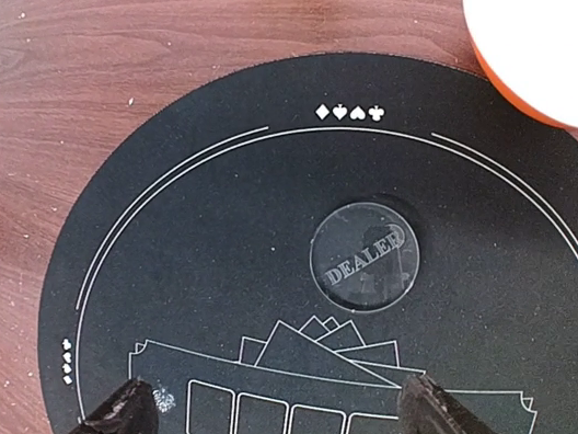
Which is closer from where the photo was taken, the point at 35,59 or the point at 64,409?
the point at 64,409

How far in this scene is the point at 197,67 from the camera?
0.246 m

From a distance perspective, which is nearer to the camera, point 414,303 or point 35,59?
point 414,303

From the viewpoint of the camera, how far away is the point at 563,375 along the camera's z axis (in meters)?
0.171

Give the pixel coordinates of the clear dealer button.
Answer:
[365, 251]

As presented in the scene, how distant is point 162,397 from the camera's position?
0.757 feet

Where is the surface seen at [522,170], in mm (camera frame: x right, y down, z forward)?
(137, -26, 188)

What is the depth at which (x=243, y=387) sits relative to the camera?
21.8cm

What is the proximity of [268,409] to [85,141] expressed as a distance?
0.242 meters

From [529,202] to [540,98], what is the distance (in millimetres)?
68

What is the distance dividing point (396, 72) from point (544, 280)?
15.2 centimetres

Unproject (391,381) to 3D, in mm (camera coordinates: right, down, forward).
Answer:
(60, 96, 197)

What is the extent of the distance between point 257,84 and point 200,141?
5.3 centimetres

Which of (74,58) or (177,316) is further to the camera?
(74,58)

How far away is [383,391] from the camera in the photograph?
198 mm

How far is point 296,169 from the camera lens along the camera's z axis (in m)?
0.220

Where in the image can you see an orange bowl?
(545, 29)

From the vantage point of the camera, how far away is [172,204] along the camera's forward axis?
0.238 m

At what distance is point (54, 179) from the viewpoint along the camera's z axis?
0.892ft
